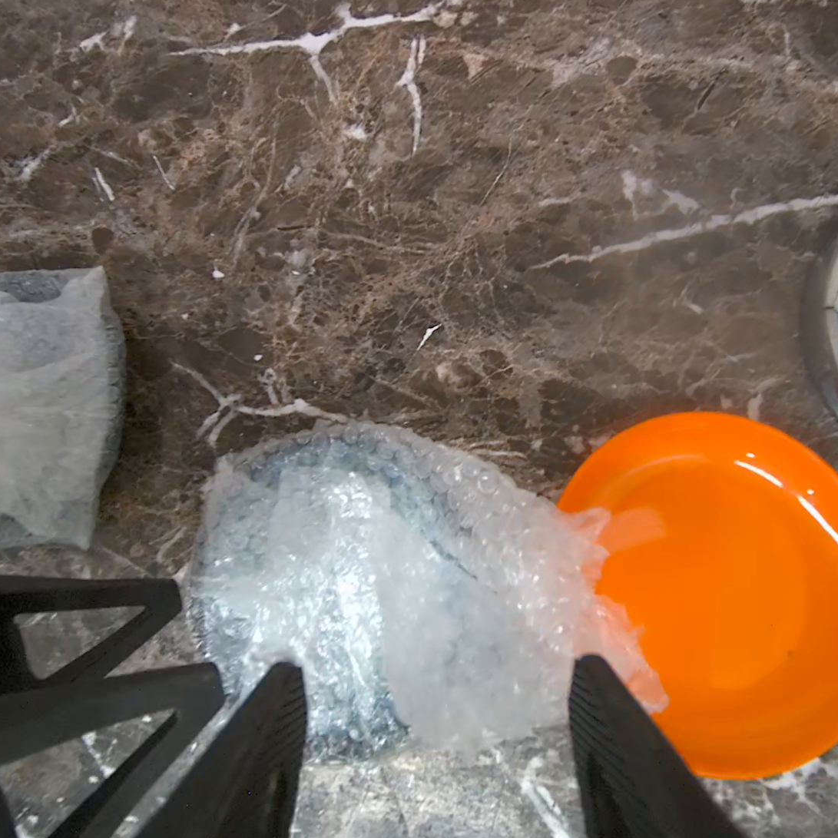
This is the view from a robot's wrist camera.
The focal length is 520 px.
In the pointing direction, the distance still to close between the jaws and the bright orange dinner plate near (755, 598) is 12 cm.
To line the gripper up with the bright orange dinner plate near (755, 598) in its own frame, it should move 15 cm to the right and 11 cm down.
